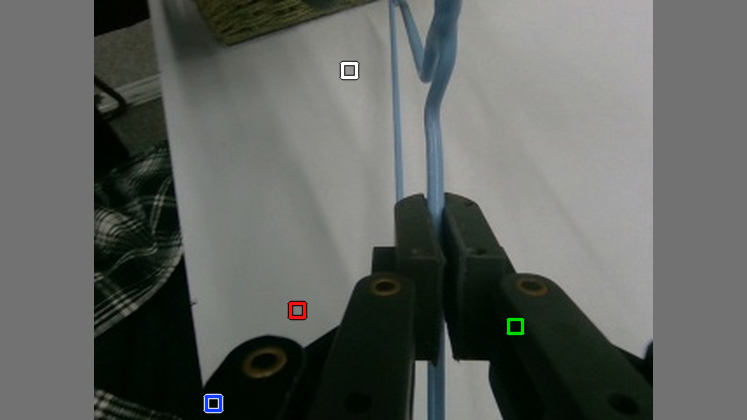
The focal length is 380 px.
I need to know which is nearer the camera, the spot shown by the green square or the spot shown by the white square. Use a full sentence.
Of the spot shown by the green square and the spot shown by the white square, nearest the camera position is the spot shown by the green square.
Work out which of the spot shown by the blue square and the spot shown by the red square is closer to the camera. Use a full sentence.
Looking at the spot shown by the blue square and the spot shown by the red square, what sits nearer the lens is the spot shown by the blue square.
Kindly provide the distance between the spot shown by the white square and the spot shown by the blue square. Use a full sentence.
Going straight from the spot shown by the white square to the spot shown by the blue square covers 28.0 centimetres.
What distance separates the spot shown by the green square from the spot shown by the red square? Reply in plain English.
Straight-line distance, the spot shown by the green square to the spot shown by the red square: 18.3 centimetres.
